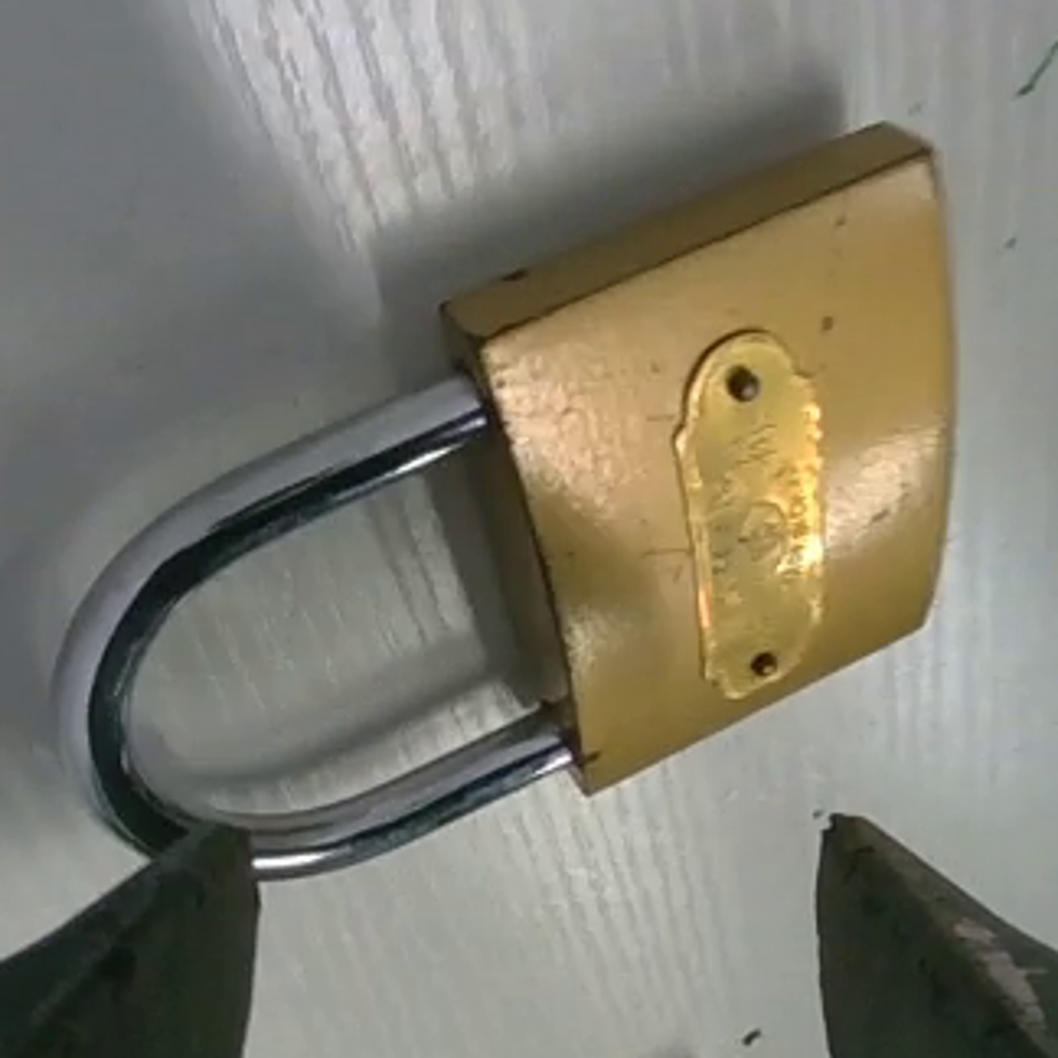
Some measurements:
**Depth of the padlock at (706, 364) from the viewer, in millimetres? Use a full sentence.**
The padlock at (706, 364) sits 131 millimetres from the camera.

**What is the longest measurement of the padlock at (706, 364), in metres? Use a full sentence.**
Measured end to end, the padlock at (706, 364) is approximately 0.095 metres.

